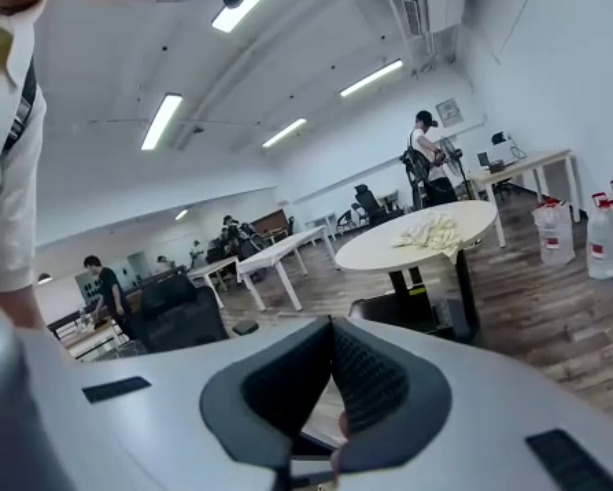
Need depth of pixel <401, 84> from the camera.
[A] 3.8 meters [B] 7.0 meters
[A] 3.8 meters
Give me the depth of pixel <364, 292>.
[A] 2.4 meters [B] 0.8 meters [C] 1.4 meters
[A] 2.4 meters
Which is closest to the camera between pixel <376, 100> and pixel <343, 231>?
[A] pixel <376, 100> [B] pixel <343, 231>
[A] pixel <376, 100>
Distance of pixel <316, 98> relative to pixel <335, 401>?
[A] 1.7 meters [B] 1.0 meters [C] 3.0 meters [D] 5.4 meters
[D] 5.4 meters
